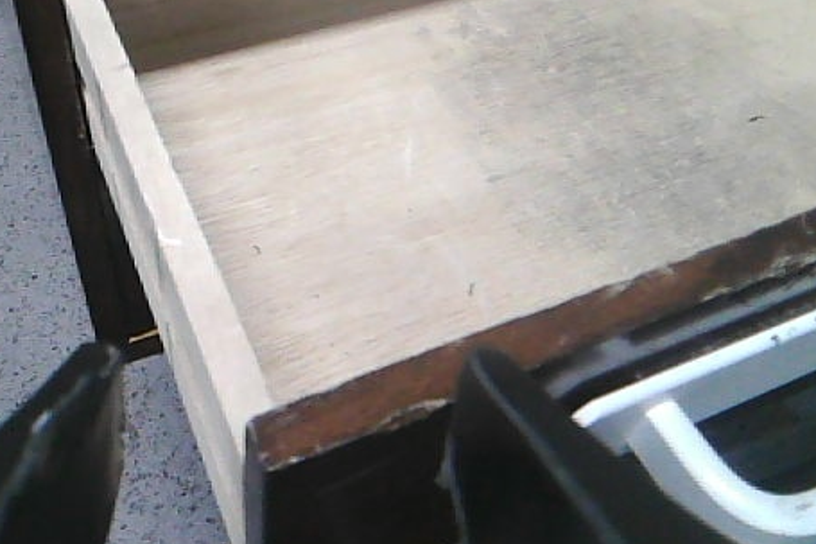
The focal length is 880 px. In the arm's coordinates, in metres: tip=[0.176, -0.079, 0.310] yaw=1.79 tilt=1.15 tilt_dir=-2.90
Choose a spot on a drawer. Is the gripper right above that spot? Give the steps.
Drawer: pixel (515, 88)
Going straight down, the gripper lands at: (290, 511)
Offset right in the picture ≈ 0.077 m
Offset up in the picture ≈ 0.176 m
Picture right, in the arm's axes = (cos(yaw), sin(yaw)) = (cos(1.79), sin(1.79)) = (-0.217, 0.976)
Picture up, in the arm's axes = (-sin(yaw), cos(yaw)) = (-0.976, -0.217)
Move = offset right × picture right + offset up × picture up = 0.077 × (-0.217, 0.976) + 0.176 × (-0.976, -0.217) = (-0.188, 0.037) m
New position = tip + move = (0.176, -0.079) + (-0.188, 0.037) = (-0.012, -0.042) m
Distance to move = √((-0.188)² + 0.037²) = 0.192 m
Lined up (within 0.02 m)? 0.192 ≥ 0.02, so no
